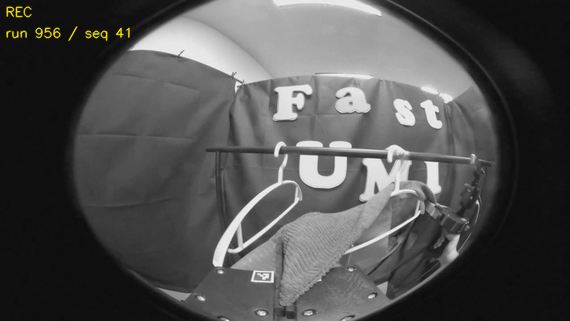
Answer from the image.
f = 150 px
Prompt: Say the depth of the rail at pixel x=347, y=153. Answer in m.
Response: 0.258 meters.

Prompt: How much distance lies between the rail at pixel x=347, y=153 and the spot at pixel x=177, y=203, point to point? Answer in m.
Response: 0.912 meters.

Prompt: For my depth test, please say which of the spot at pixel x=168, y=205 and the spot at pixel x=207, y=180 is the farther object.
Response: The spot at pixel x=207, y=180.

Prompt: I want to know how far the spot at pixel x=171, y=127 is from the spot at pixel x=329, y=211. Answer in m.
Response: 1.166 meters.

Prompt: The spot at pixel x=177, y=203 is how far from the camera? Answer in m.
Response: 0.647 meters.

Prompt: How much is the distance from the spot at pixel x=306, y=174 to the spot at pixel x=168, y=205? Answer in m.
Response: 0.896 meters.

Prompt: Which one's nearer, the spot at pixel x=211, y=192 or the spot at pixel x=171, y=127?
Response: The spot at pixel x=171, y=127.

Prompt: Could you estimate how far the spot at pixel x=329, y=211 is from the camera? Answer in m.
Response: 0.833 meters.

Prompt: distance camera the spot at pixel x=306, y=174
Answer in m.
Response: 0.882 meters.

